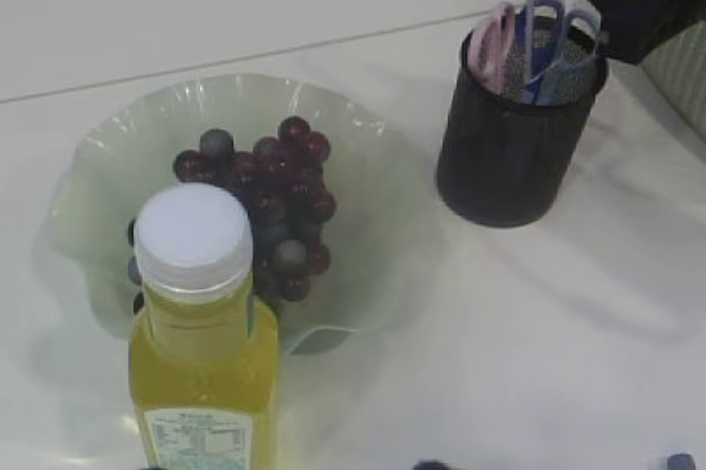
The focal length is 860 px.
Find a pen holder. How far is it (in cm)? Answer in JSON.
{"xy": [508, 148], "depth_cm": 50.7}
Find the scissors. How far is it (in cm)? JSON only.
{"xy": [492, 39], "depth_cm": 51.7}
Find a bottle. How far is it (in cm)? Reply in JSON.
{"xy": [204, 353], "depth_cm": 32.3}
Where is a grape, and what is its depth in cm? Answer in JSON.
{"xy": [294, 130], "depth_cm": 47.2}
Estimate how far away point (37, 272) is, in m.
0.534
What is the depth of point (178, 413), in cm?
33.9
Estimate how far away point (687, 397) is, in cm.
48.6
